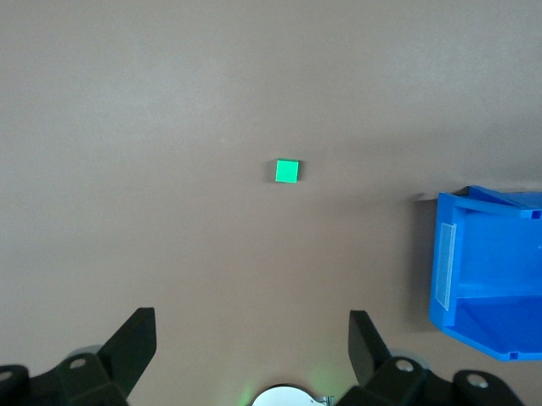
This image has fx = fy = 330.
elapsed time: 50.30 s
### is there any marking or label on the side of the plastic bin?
yes, there's a pale rectangular label strip on its left side.

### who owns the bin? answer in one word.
unknown

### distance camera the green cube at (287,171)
537 mm

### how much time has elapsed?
50.30 s

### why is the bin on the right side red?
the bin on the right isn't red, it's blue.

